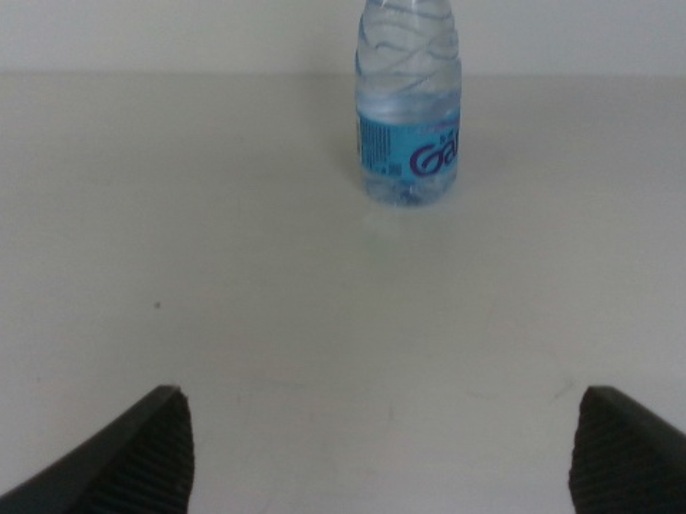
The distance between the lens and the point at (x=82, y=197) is 46 cm.
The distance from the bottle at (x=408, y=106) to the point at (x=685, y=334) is 20 cm.
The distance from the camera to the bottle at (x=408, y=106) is 39 cm.
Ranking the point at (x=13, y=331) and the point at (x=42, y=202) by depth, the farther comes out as the point at (x=42, y=202).
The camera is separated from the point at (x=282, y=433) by 29 cm.
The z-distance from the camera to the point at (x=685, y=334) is 32 cm.
